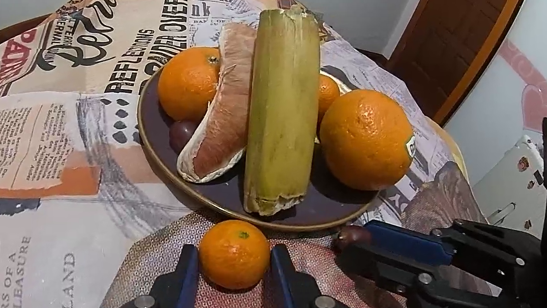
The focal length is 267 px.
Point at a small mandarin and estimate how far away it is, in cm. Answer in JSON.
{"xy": [235, 260], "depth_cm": 10.9}
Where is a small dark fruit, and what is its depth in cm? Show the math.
Location: (181, 131)
Endpoints: (170, 145), (189, 121)
Size in the image = sqrt((189 - 170)^2 + (145 - 121)^2) = 31 px
Actual size: about 1.9 cm
Distance = focal length * actual size / size in the image = 267 * 1.9 / 31 = 16.4 cm
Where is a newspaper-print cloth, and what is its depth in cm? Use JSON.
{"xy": [20, 148], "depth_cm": 13.7}
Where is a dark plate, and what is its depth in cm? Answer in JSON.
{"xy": [227, 193], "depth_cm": 15.2}
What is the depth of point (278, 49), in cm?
11.9
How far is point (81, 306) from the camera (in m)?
0.10
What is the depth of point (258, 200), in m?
0.13
